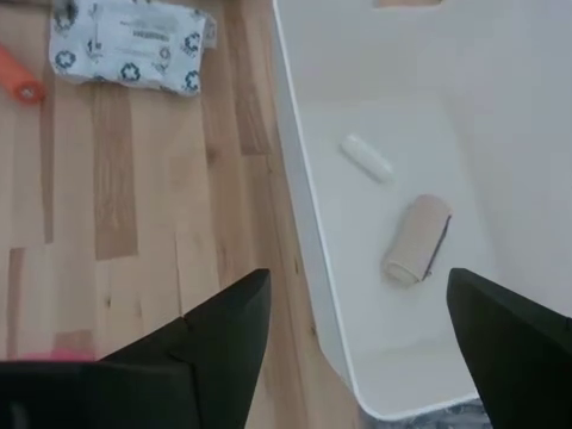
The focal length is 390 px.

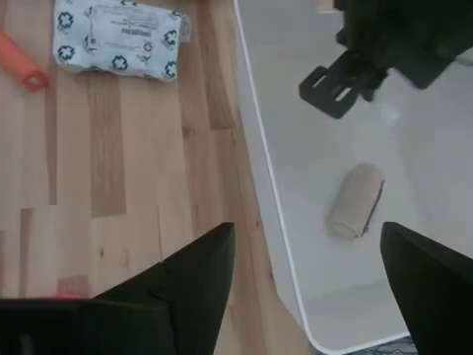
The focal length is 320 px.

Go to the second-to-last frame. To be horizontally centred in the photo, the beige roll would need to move left.
